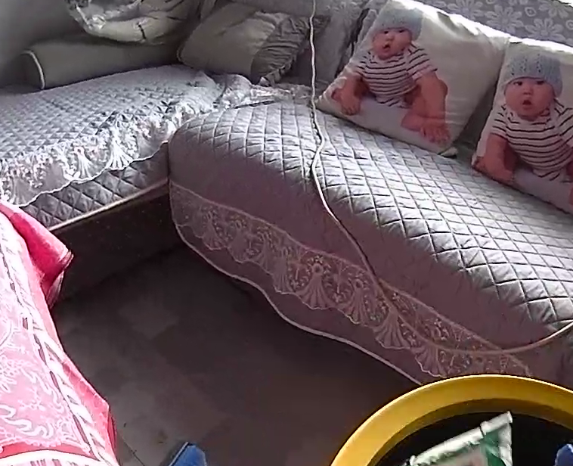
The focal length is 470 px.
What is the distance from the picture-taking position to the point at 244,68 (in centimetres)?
140.8

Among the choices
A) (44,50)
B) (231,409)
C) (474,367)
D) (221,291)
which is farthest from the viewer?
(44,50)

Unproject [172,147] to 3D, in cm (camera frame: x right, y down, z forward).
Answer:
(-27.0, -20.3, 105.9)

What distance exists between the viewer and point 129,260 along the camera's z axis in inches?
46.32

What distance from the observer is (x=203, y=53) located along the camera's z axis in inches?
61.10

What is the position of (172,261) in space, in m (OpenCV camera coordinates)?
(-0.327, 0.072, 1.305)

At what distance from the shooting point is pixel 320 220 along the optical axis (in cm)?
77.6

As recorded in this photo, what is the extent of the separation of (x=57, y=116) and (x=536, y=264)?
3.845 feet

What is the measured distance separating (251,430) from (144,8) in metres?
1.526

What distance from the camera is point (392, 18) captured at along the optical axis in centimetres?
113.7

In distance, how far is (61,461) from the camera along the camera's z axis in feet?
0.740

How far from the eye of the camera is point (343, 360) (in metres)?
1.005

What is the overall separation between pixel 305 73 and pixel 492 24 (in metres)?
0.584

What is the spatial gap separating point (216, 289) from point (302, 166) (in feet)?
1.651

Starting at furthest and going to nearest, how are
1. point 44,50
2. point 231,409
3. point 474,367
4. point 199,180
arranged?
point 44,50 → point 199,180 → point 231,409 → point 474,367

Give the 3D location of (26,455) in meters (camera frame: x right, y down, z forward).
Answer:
(-0.154, 0.113, 0.210)

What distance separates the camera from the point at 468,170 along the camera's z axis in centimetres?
94.9

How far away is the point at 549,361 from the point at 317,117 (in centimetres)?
80.9

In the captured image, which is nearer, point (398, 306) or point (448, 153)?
point (398, 306)

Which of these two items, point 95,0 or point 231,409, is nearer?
point 231,409

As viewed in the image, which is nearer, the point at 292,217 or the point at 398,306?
the point at 398,306

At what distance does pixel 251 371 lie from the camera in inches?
38.60

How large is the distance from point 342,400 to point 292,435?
0.453 ft
